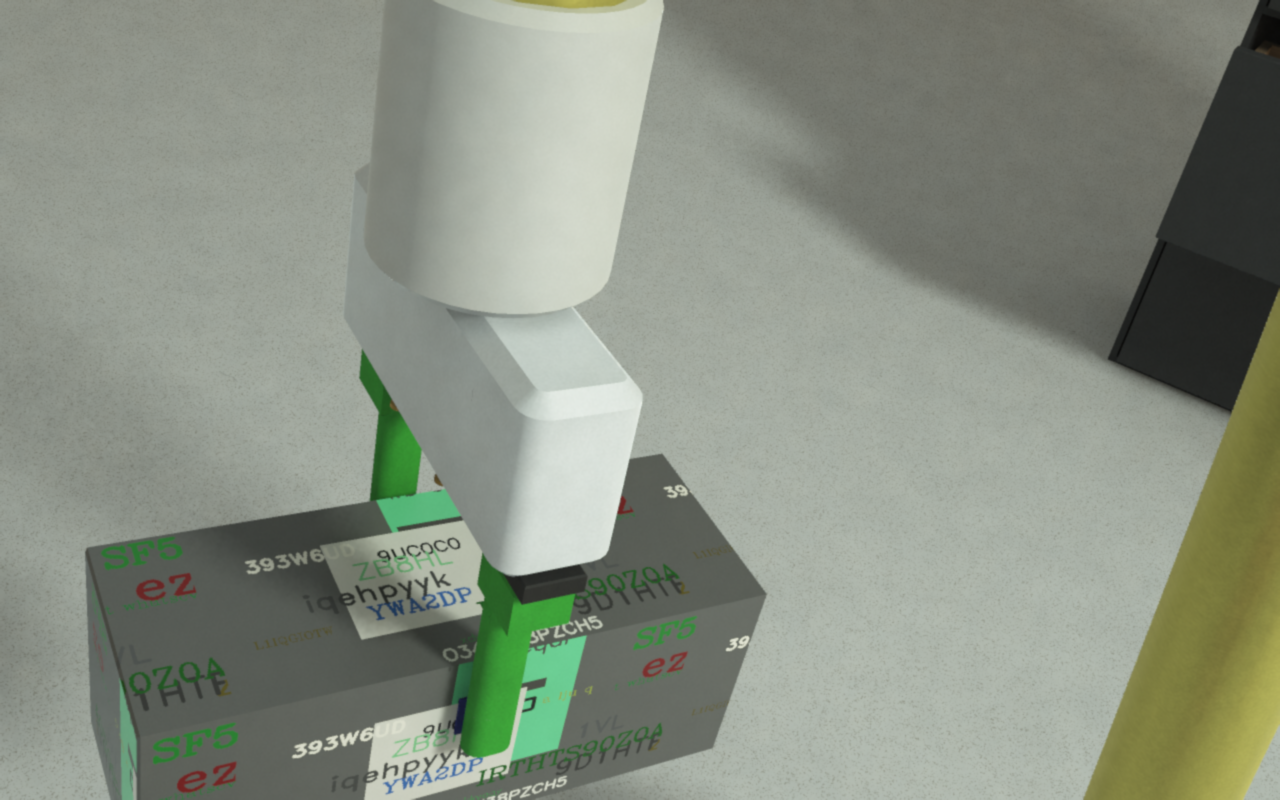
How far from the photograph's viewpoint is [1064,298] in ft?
4.60

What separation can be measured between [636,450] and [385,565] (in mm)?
667

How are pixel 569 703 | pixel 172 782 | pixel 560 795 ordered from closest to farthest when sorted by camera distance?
pixel 172 782 → pixel 569 703 → pixel 560 795

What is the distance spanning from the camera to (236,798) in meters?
0.37

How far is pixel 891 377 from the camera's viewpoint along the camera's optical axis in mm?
1219

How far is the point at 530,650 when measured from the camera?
0.39 metres

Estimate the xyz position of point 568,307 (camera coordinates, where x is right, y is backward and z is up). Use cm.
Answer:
(-1.7, -33.2, 2.2)

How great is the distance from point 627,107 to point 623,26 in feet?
0.07

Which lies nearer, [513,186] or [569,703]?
[513,186]

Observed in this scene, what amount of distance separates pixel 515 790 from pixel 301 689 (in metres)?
0.10

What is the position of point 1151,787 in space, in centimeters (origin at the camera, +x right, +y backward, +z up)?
(17.9, -48.9, -13.6)

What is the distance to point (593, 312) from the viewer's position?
122.4cm

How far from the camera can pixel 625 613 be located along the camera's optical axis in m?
0.41

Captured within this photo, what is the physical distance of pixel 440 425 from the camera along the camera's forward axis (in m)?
0.35

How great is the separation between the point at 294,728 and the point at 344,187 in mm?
1036

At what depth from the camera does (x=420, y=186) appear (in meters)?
0.31

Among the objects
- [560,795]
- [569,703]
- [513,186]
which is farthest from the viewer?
[560,795]

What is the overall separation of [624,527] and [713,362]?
0.76 metres

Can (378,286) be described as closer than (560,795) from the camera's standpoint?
Yes

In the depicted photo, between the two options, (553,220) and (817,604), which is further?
(817,604)

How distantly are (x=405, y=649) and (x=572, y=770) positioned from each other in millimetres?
86

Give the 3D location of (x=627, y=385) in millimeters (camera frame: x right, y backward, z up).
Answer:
(-3, -315, 3)

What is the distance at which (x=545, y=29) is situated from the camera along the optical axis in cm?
28.6
